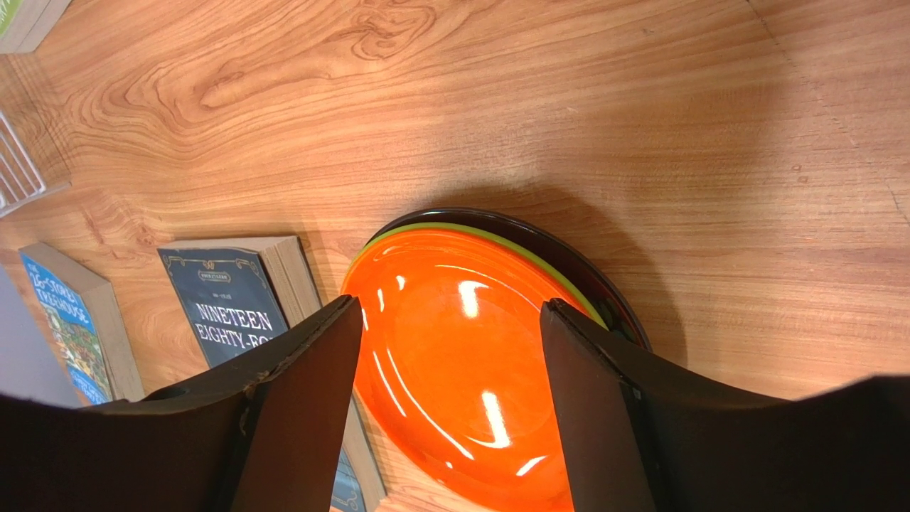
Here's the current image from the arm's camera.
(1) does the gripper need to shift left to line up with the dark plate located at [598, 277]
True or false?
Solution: False
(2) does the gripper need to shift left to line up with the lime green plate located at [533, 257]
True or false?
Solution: False
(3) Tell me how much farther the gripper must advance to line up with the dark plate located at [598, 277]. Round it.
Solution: 2 centimeters more.
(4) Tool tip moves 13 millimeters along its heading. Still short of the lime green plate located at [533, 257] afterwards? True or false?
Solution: True
